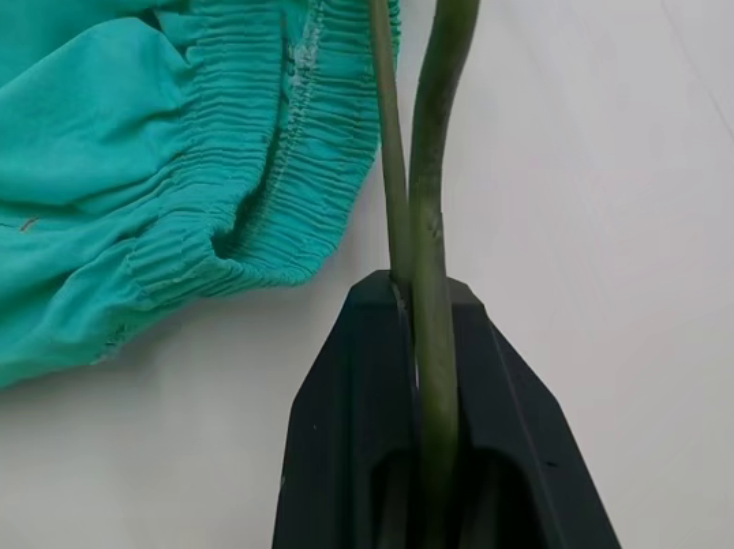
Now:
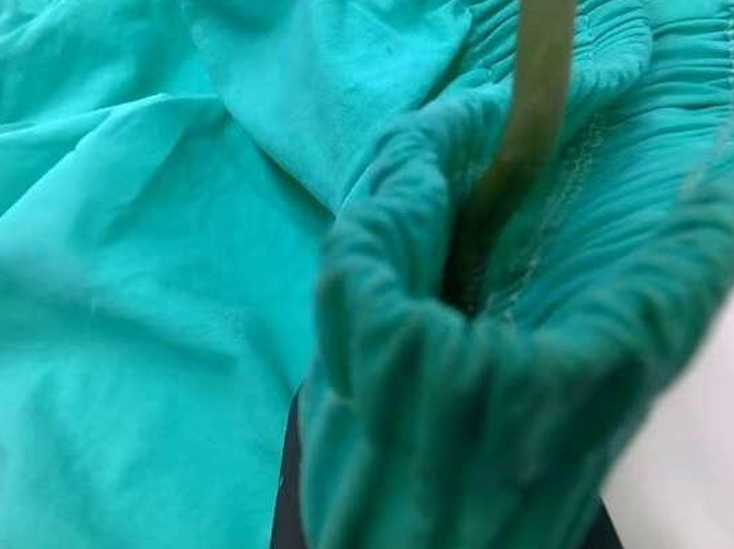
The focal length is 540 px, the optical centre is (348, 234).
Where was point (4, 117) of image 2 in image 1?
out of view
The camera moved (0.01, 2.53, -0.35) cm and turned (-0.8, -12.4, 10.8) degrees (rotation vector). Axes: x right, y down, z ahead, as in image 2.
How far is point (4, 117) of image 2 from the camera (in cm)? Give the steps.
In image 1: out of view, so can't triangulate
Depth by eye ≈ 14.5 cm
